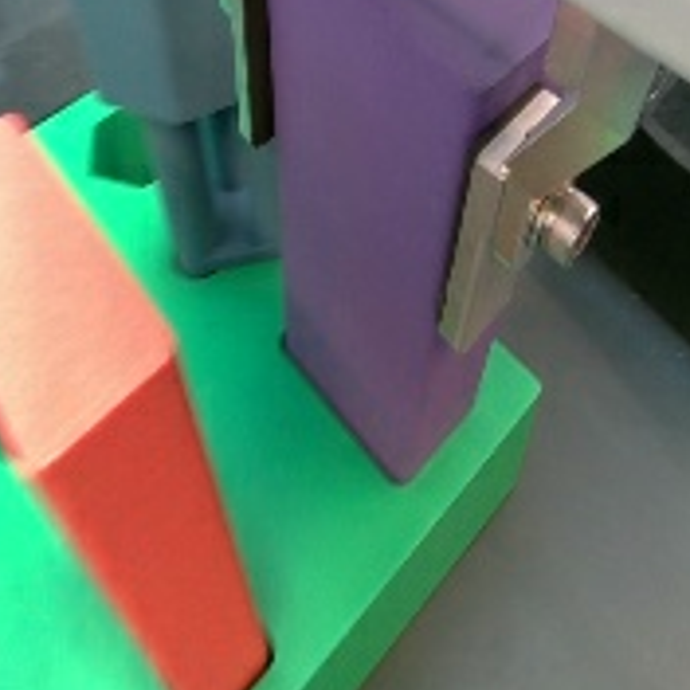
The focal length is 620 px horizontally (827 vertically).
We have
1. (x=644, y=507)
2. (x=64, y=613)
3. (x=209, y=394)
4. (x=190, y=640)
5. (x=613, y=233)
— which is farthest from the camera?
(x=613, y=233)

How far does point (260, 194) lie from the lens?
22.2cm

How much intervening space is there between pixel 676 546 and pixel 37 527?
0.221m

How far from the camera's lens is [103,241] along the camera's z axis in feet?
0.323

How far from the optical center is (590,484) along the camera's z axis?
242mm

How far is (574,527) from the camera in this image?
23.4 centimetres

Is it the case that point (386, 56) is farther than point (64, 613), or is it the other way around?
point (64, 613)

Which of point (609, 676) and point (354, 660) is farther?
point (609, 676)

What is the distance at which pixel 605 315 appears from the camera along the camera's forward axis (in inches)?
11.09

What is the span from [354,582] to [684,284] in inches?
7.09

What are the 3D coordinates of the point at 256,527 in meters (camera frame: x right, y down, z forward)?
(-0.026, 0.041, 0.183)

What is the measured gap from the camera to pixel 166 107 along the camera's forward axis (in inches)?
6.95

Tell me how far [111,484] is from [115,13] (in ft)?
0.374

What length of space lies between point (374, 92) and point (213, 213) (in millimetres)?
113

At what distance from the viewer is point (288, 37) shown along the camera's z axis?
139mm

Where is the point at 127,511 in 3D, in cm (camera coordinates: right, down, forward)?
(-3.4, 1.9, 9.5)

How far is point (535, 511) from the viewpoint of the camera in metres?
0.238

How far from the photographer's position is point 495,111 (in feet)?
0.361

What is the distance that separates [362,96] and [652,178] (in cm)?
18.0

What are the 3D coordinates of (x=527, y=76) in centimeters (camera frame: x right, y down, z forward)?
(3.3, -3.7, 11.2)

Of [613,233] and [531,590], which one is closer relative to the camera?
[531,590]

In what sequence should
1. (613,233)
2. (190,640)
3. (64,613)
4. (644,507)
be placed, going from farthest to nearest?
(613,233) > (644,507) > (64,613) > (190,640)

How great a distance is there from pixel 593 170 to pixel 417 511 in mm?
164
